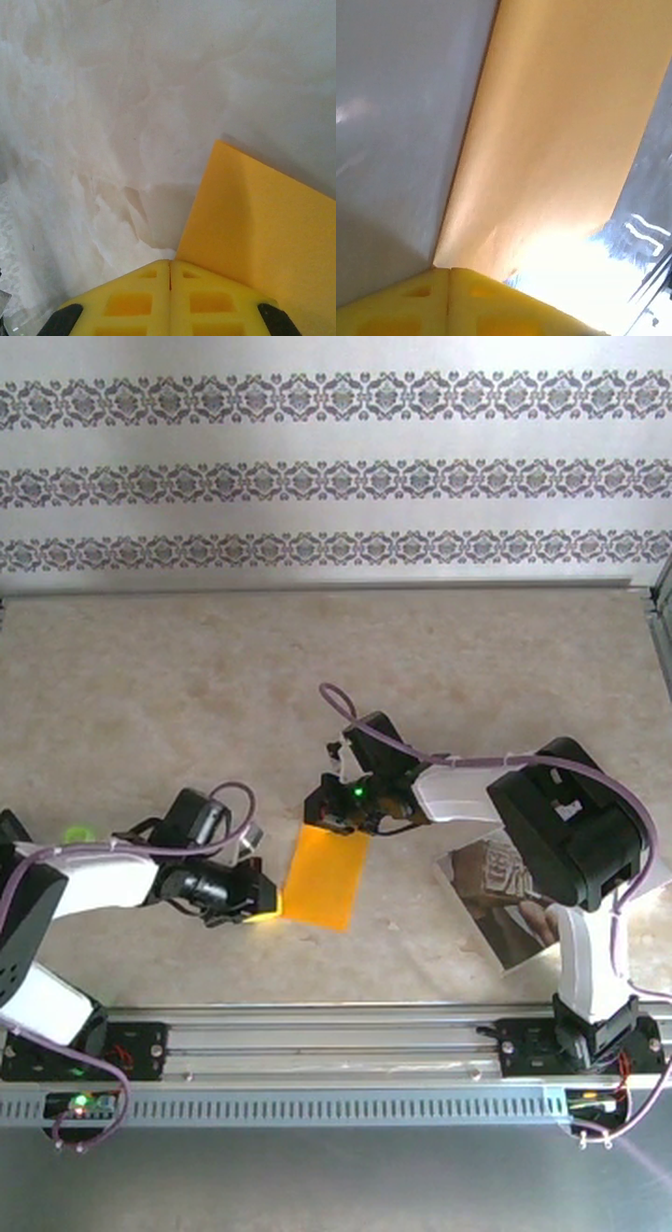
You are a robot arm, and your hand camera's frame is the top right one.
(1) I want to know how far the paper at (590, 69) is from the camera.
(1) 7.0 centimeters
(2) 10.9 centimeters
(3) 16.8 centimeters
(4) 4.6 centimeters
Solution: 2
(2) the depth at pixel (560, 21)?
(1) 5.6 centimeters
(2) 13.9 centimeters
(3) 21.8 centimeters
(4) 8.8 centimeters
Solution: 4
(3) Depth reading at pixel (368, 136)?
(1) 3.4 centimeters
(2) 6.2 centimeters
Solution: 2
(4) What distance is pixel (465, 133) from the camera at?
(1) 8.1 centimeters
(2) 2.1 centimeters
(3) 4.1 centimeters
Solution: 1
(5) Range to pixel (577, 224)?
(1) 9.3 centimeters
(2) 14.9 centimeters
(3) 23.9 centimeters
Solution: 2
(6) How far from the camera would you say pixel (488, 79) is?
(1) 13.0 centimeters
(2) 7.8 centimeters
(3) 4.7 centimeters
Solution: 2
